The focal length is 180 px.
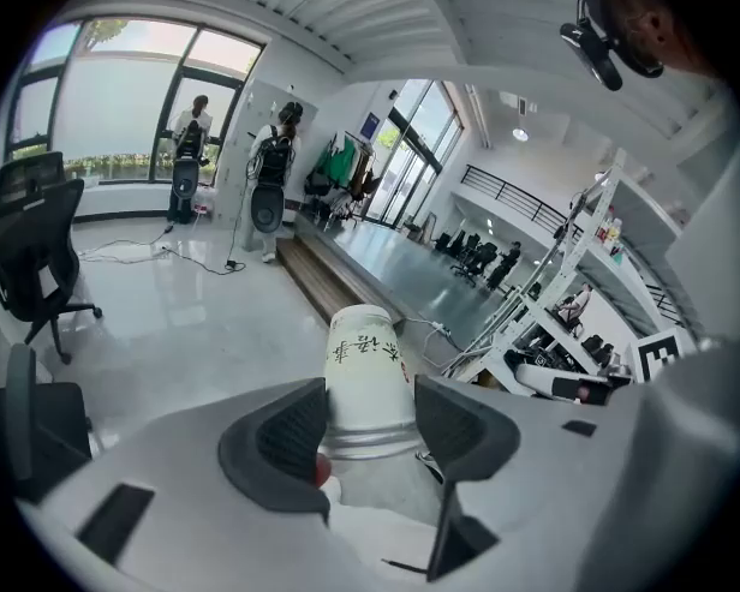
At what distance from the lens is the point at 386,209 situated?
5065 mm

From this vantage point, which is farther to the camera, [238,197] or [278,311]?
[238,197]

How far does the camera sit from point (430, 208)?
20.217ft

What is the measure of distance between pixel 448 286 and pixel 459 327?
1.455 meters

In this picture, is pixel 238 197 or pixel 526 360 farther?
pixel 238 197

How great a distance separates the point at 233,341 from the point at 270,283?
72.1 centimetres

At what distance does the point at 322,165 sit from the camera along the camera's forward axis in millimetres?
2480

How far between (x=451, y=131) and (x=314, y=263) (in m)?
6.615

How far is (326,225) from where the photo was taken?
2.763 m

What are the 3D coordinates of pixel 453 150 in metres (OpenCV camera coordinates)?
(2.986, -5.137, 5.048)

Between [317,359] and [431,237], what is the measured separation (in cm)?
763.2

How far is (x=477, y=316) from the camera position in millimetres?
2586

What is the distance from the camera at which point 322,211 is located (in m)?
2.827

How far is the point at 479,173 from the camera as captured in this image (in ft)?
18.571

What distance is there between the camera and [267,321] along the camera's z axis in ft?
4.077

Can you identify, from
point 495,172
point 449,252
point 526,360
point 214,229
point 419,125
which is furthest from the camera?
point 449,252

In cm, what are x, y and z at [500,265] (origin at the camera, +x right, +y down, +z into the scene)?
(428.5, -96.5, 520.0)
